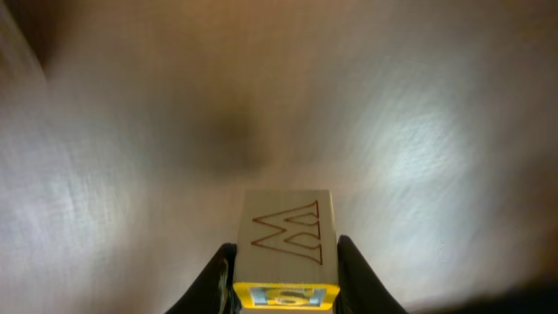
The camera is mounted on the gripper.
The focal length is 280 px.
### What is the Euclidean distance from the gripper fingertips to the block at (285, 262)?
1.8 cm

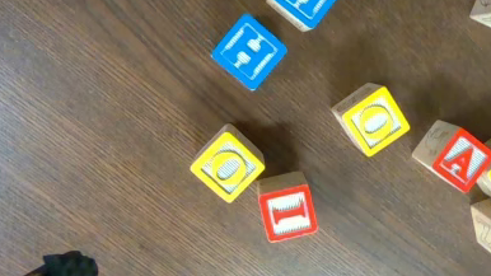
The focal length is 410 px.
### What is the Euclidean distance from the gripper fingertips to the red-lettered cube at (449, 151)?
17.4 cm

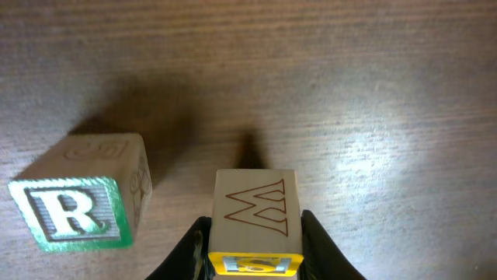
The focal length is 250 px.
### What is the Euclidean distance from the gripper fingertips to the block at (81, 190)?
5.6 cm

